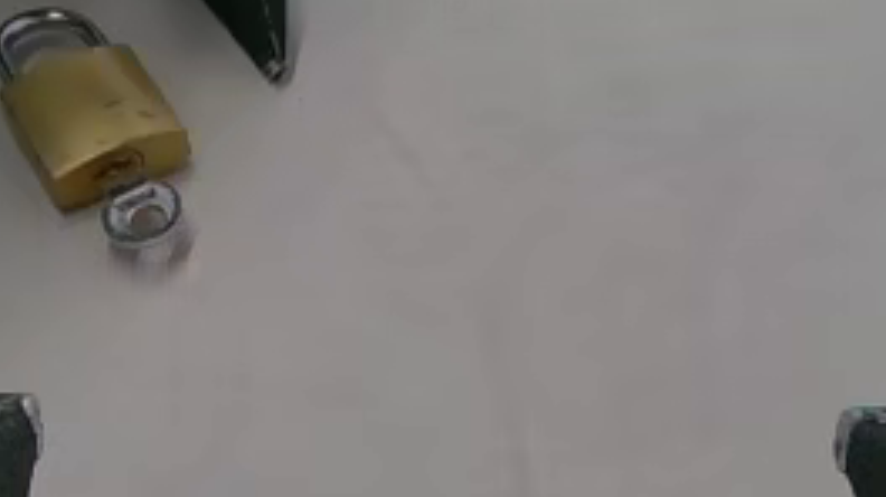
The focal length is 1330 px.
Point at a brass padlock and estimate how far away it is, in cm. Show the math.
Pixel: (88, 115)
Opposite edges: (17, 137), (143, 67)
Size in the image = √((143 − 17)² + (137 − 67)²) = 144 px
Real size ≈ 2.4 cm
Depth = focal length × real size ÷ size in the image = 1330 × 2.4 ÷ 144 = 22.2 cm
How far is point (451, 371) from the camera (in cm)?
19.9
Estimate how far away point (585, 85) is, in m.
0.232
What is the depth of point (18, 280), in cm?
20.5
